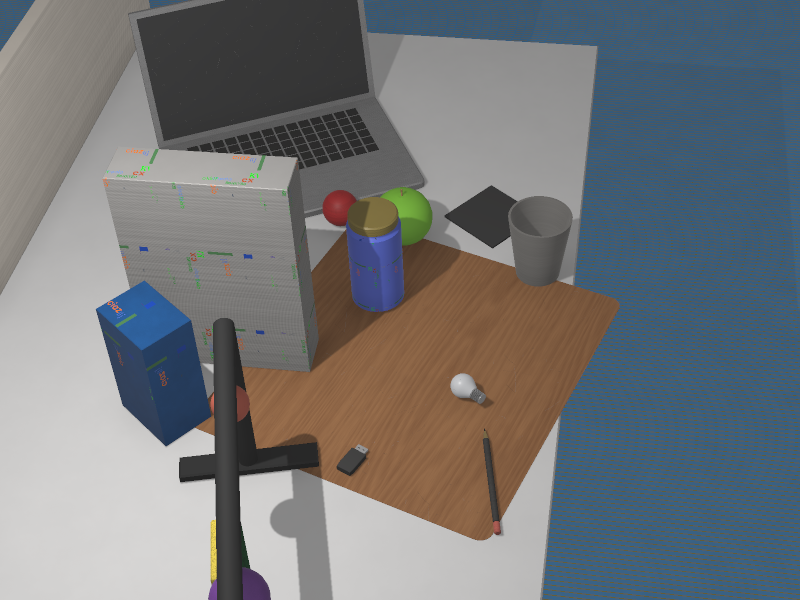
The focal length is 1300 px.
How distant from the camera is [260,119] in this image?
1.964 metres

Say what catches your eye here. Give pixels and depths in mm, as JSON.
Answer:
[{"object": "jar", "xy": [375, 254], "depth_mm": 1606}, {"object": "laptop", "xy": [273, 90], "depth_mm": 1948}]

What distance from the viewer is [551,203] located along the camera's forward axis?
66.46 inches

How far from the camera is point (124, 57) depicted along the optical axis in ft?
6.935

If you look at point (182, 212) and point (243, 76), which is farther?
point (243, 76)

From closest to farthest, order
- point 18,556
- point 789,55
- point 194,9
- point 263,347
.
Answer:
1. point 18,556
2. point 263,347
3. point 194,9
4. point 789,55

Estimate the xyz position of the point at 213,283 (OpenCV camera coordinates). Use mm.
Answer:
(-219, -19, 1526)

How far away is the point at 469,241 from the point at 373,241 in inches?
8.79

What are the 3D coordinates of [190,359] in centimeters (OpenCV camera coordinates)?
(-23.9, 6.8, 148.4)

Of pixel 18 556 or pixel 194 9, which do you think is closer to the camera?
pixel 18 556

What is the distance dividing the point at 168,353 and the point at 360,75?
69.3 centimetres

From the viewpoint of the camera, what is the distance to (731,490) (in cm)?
224.7

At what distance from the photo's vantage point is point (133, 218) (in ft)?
4.830

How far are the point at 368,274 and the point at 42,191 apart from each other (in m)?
0.530

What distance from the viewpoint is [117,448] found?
1.536 metres

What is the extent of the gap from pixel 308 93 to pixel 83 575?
0.853 metres

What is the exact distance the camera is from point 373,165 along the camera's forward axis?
6.182ft

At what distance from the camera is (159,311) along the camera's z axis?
1.461 metres
